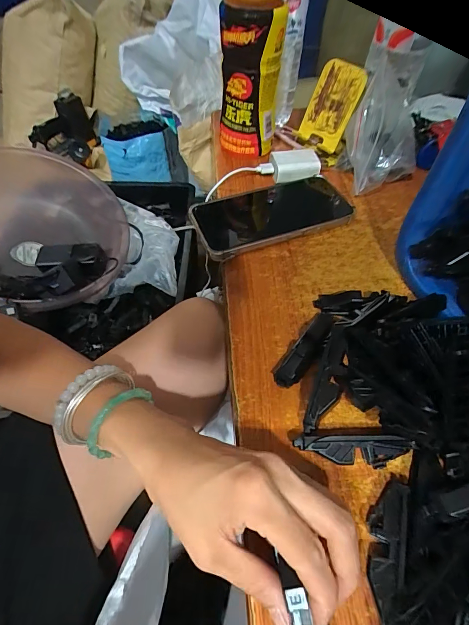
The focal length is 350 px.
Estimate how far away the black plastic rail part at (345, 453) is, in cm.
23.1
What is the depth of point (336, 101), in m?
0.418
